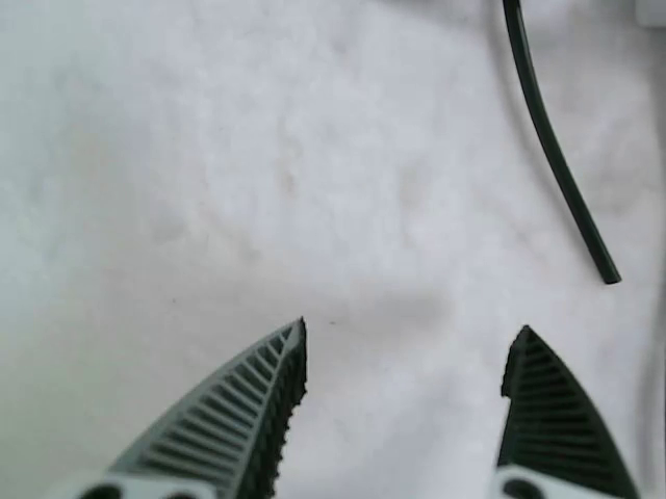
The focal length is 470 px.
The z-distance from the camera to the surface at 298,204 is 140 mm.
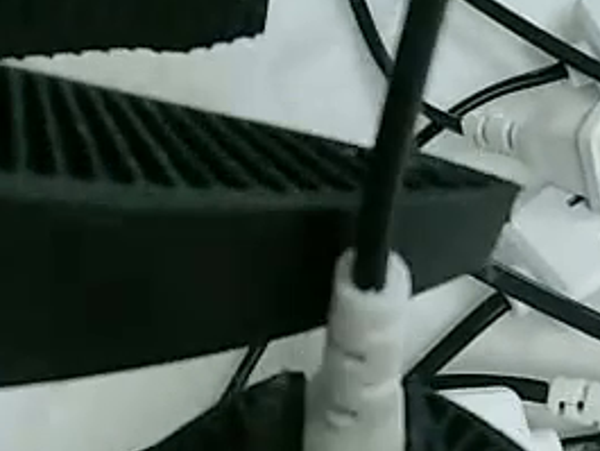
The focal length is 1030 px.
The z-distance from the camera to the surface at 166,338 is 95 mm.
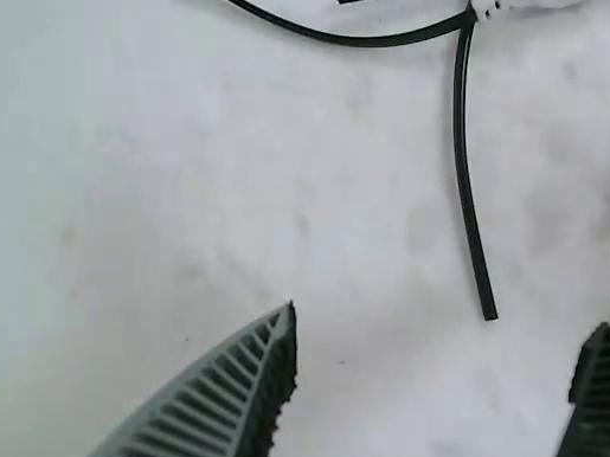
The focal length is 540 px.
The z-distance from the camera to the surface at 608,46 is 152 mm.
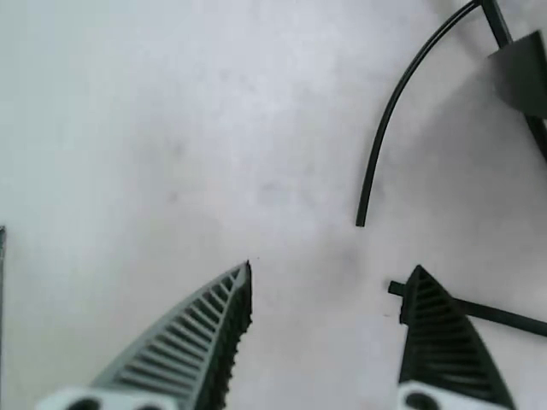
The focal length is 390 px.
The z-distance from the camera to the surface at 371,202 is 142 mm.
